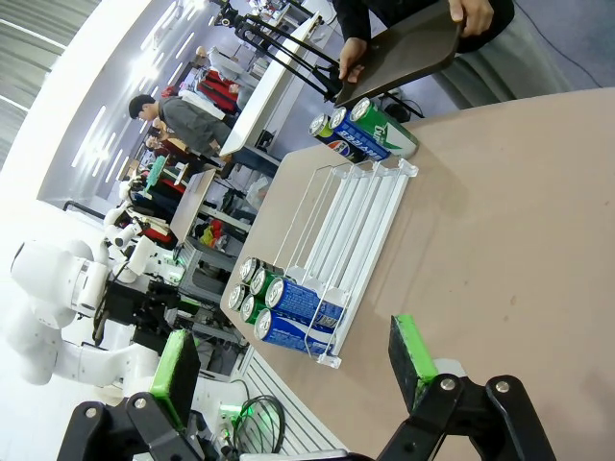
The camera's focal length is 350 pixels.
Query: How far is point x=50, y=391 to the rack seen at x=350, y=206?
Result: Approx. 287.5 cm.
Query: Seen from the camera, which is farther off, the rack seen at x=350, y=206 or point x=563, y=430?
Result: The rack seen at x=350, y=206.
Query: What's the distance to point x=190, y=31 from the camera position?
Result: Approx. 405.5 cm.
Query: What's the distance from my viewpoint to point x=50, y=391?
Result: Approx. 208.3 cm.
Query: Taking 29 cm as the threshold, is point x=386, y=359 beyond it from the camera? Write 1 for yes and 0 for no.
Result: 1
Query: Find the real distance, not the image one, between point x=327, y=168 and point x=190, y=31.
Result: Approx. 447.3 cm.
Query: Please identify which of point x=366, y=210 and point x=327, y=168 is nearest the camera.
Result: Point x=366, y=210.
